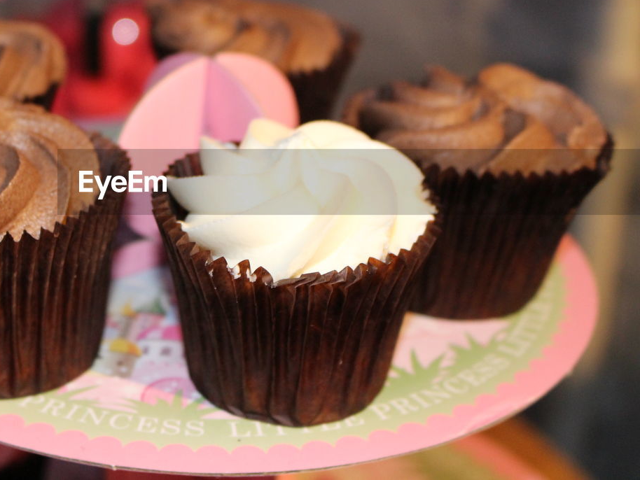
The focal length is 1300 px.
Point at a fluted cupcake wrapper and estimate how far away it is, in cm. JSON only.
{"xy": [287, 326], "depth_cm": 32.5}
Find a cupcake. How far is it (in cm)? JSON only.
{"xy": [293, 268], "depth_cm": 32.3}
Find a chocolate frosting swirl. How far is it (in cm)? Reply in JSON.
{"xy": [483, 121], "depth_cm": 37.4}
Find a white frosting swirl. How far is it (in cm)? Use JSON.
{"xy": [302, 199], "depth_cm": 33.2}
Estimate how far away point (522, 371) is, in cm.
34.5
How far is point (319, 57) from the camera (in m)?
0.440
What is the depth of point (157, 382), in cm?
34.6
